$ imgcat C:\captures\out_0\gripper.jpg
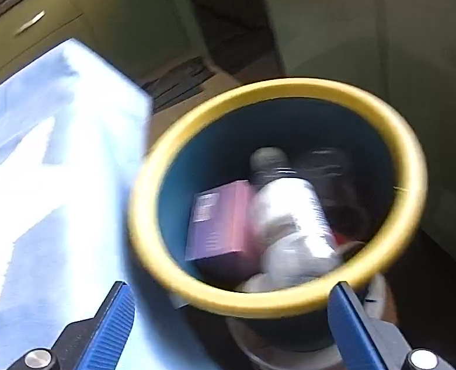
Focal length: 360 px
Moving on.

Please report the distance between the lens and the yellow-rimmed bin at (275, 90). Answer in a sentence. Seen from the camera, the yellow-rimmed bin at (275, 90) lies at a depth of 13.5 in.
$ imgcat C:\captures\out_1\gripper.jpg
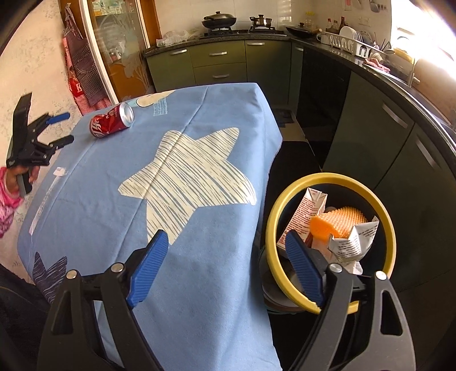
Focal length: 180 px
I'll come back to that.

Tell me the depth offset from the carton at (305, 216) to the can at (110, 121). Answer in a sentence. Relative to the carton at (305, 216), the can at (110, 121) is further back by 2.9 in.
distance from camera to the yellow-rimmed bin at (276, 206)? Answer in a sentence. Seen from the camera, the yellow-rimmed bin at (276, 206) lies at a depth of 9.8 in.
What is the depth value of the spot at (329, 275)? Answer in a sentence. The camera sees the spot at (329, 275) at a depth of 2.6 in.
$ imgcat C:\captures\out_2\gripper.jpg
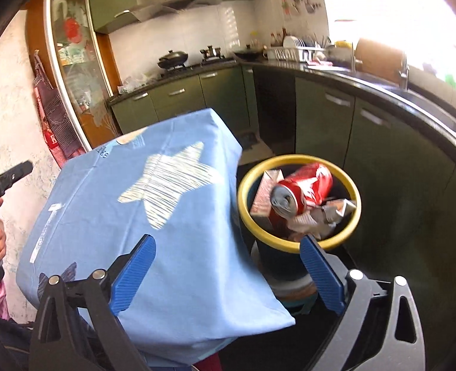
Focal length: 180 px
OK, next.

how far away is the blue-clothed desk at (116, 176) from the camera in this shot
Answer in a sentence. Seen from the camera, the blue-clothed desk at (116, 176) lies at a depth of 15.1 in.
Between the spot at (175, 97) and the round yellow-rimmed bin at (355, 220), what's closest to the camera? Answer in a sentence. Of the spot at (175, 97) and the round yellow-rimmed bin at (355, 220), nearest the camera position is the round yellow-rimmed bin at (355, 220).
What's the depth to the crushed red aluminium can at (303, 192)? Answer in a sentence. The range from the camera to the crushed red aluminium can at (303, 192) is 9.8 in.
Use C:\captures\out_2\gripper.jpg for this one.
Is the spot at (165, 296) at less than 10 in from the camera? Yep.
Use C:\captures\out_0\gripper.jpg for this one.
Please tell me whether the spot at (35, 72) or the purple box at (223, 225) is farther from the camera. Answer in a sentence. When the spot at (35, 72) and the purple box at (223, 225) are compared by camera distance, the farther is the spot at (35, 72).
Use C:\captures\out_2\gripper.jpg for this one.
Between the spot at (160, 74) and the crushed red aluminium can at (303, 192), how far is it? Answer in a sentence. Measured in 3D, the distance from the crushed red aluminium can at (303, 192) to the spot at (160, 74) is 80.3 in.
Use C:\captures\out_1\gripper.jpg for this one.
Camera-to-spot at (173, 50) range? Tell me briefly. The camera depth at the spot at (173, 50) is 44.1 in.
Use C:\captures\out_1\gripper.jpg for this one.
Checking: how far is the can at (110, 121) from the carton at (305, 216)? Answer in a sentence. The distance of the can at (110, 121) from the carton at (305, 216) is about 17.4 in.
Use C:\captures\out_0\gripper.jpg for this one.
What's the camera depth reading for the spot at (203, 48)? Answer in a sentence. The z-distance from the camera to the spot at (203, 48) is 62.7 in.
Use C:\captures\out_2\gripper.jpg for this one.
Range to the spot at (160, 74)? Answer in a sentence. The spot at (160, 74) lies at roughly 64.6 in from the camera.
